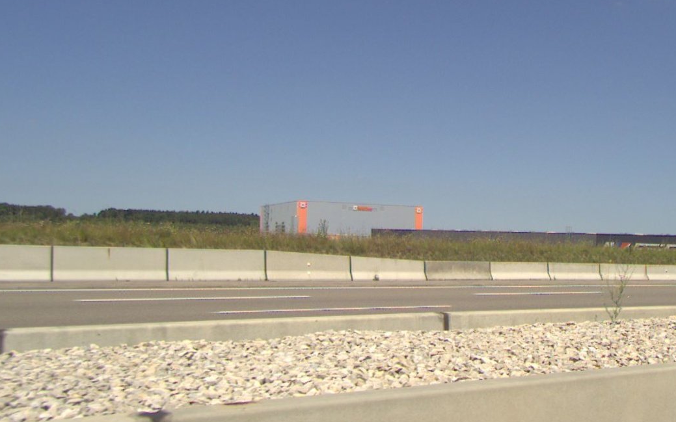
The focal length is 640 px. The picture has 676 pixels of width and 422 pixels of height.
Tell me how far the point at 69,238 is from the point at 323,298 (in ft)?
40.7

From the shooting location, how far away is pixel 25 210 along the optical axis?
24797mm

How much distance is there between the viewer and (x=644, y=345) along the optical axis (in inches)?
191

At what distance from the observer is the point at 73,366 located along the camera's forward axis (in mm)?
3929

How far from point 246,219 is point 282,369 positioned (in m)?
24.8

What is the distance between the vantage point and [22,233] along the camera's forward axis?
24.0m

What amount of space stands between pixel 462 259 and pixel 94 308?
18251mm

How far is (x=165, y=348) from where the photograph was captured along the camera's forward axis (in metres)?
4.39

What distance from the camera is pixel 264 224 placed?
2833 centimetres

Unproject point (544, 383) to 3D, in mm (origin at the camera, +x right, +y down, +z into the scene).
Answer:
(1095, 875, 3252)

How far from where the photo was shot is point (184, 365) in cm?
382

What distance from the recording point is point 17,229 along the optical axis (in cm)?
2416

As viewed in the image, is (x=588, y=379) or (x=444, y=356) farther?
(x=444, y=356)

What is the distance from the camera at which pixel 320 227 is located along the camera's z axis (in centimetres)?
2976

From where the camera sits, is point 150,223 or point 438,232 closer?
point 150,223

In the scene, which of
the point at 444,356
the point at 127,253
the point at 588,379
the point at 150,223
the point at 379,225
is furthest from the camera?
the point at 379,225

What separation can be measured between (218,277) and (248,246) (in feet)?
5.98

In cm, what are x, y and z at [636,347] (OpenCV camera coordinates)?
(230, 101, 470)

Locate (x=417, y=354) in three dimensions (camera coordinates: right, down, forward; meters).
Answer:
(0.52, 0.90, 4.11)

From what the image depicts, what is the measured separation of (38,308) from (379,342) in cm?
1062

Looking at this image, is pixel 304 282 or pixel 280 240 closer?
pixel 304 282

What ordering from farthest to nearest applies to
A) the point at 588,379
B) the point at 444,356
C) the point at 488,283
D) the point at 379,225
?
the point at 379,225 → the point at 488,283 → the point at 444,356 → the point at 588,379

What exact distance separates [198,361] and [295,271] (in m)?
20.7
